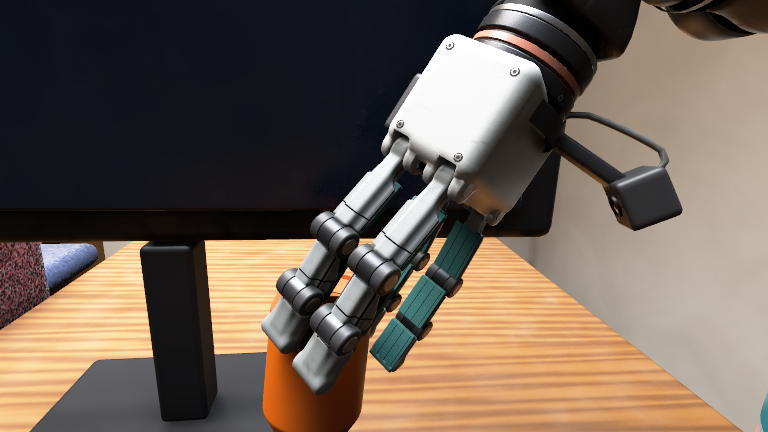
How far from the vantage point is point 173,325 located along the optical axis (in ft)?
1.093

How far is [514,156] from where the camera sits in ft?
0.638

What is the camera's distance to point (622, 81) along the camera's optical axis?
1.839 m

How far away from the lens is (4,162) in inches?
11.09

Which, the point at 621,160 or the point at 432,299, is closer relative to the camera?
the point at 432,299

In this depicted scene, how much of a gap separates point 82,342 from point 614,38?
0.620 meters

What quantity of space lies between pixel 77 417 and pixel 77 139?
25.3cm

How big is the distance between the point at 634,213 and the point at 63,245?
1.844 m

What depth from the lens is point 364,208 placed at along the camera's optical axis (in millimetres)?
191

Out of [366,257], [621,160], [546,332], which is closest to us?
[366,257]

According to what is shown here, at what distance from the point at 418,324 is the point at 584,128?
2198 millimetres

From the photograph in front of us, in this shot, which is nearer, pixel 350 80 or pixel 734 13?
pixel 734 13

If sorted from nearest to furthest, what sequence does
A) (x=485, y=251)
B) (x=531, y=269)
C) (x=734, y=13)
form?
(x=734, y=13), (x=531, y=269), (x=485, y=251)

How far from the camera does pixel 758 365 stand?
49.49 inches

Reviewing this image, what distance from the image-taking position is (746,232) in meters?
1.292

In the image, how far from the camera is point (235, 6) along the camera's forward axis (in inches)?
10.83

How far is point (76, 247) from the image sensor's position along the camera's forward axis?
1.473m

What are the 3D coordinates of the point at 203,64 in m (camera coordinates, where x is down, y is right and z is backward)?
(-0.106, -0.126, -0.282)

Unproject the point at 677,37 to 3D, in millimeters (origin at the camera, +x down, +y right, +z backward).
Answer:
(-685, 1126, -1546)

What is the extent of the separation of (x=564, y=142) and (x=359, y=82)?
15.9cm

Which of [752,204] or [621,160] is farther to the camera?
[621,160]

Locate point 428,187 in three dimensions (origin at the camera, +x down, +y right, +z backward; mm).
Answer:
(-13, 20, -183)

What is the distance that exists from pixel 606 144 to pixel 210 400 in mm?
2068
